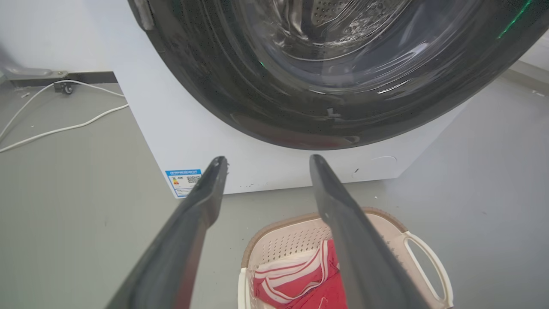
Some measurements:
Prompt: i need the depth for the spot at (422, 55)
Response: 308 millimetres.

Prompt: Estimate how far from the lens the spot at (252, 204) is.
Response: 563 millimetres.

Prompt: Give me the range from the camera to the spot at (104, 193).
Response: 558 millimetres.

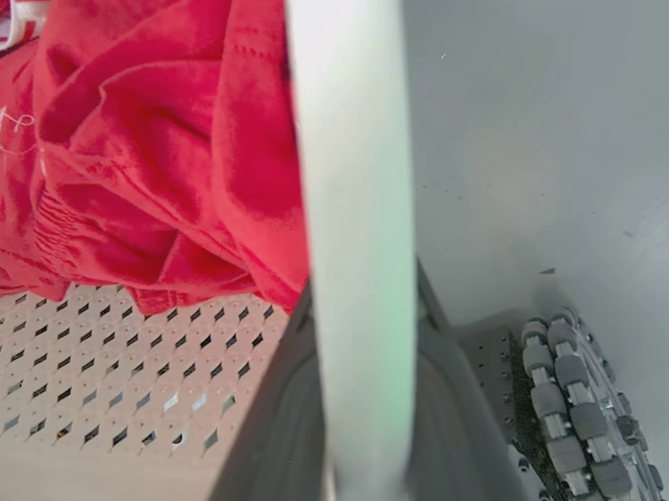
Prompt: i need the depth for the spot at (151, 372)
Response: 235 millimetres.

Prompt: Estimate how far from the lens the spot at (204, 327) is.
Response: 248 millimetres.

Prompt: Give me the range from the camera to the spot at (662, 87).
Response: 206 millimetres.

